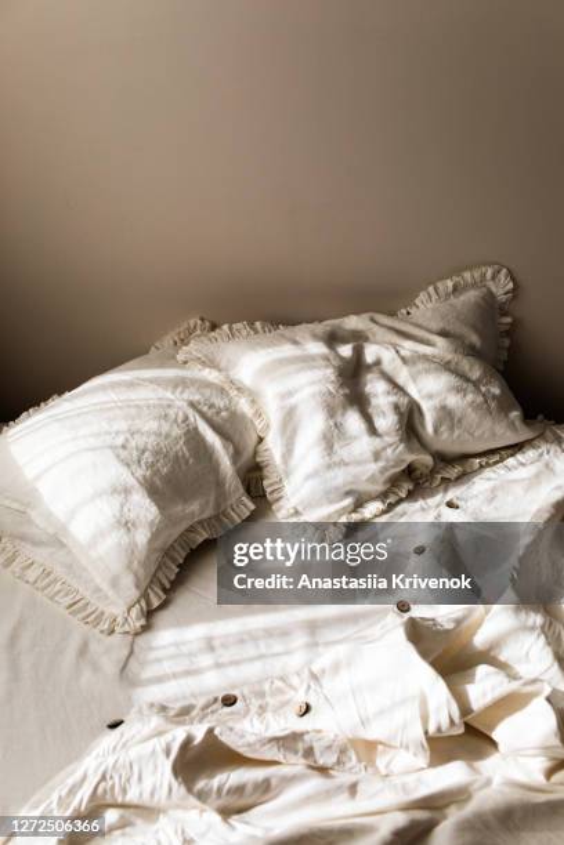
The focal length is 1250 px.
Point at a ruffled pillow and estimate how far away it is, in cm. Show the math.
Pixel: (375, 398)
Edges: (256, 423), (502, 362)
Apparent size = sqrt((502 - 256)^2 + (423 - 362)^2) = 253 px
Real size ≈ 58.0 cm
Distance from the camera = focal length * real size / apparent size = 1250 * 58.0 / 253 = 286.6 cm
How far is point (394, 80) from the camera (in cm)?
289.3
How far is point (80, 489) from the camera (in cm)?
265.2
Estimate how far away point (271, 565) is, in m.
2.733
